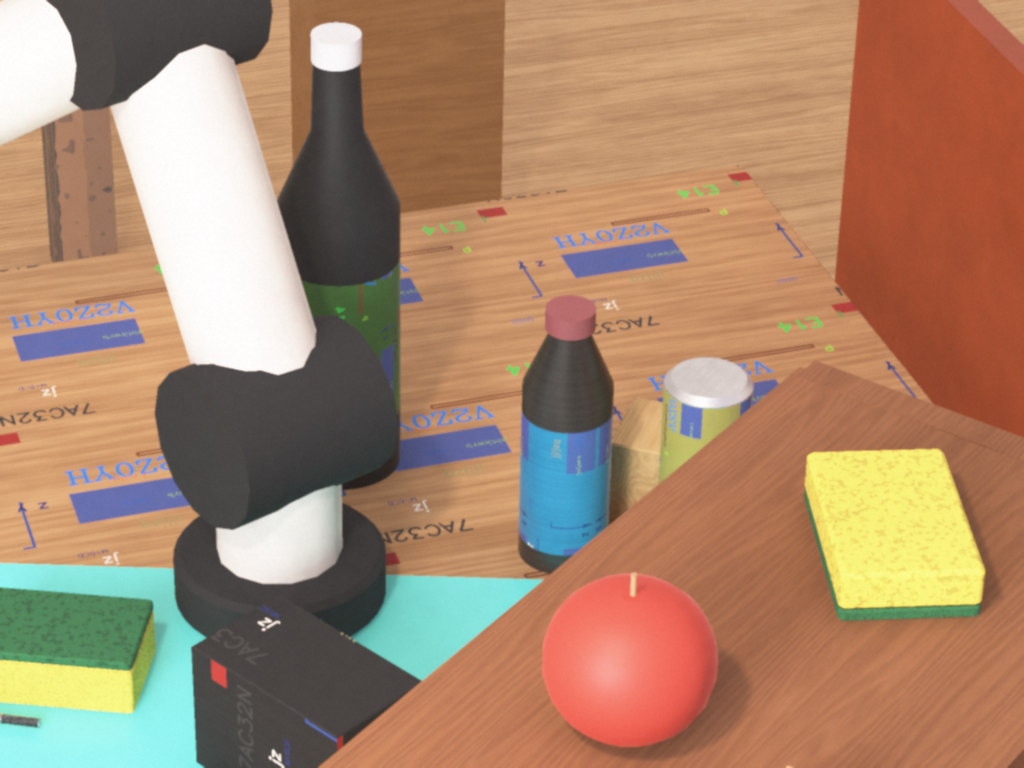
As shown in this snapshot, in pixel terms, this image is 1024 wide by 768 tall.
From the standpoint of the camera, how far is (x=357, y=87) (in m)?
1.838

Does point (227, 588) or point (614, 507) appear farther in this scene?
point (614, 507)

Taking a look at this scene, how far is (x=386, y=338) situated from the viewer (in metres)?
1.913

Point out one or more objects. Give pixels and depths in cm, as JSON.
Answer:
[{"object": "box", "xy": [286, 690], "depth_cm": 165.0}, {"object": "sponge", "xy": [893, 535], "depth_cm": 135.8}]

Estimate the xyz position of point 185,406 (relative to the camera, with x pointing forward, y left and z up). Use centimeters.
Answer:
(176.2, 18.6, -1.3)

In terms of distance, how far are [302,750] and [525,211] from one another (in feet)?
2.325

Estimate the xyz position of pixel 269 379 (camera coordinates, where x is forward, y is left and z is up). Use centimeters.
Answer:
(174.9, 13.7, 0.3)

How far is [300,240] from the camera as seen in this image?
1.866m

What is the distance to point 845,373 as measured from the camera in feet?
4.976

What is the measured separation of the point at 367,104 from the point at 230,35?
1.670m

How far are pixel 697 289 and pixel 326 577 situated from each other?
0.467m

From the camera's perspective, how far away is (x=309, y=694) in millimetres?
1647

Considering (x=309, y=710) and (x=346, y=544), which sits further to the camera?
(x=346, y=544)

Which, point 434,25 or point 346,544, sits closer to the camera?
point 346,544

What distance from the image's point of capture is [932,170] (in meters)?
2.223

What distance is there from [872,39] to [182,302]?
73.1cm

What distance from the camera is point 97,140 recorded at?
3458mm

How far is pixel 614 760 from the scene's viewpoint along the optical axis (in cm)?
126.4
